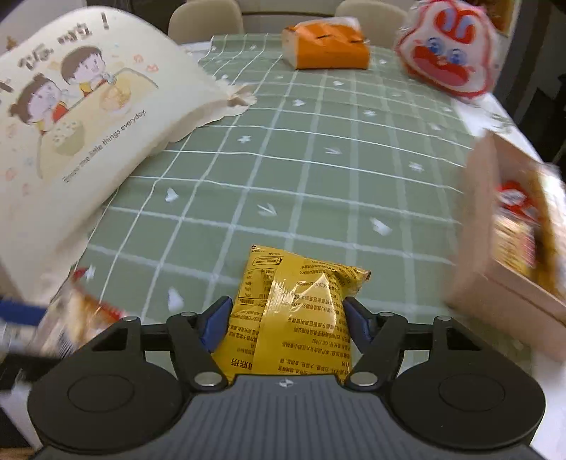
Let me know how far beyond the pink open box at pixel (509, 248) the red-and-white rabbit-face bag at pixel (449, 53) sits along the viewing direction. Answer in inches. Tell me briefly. About 7 in further away.
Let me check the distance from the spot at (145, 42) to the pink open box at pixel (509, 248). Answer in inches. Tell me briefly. That's roughly 18 in.
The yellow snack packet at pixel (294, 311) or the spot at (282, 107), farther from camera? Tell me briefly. That would be the spot at (282, 107).
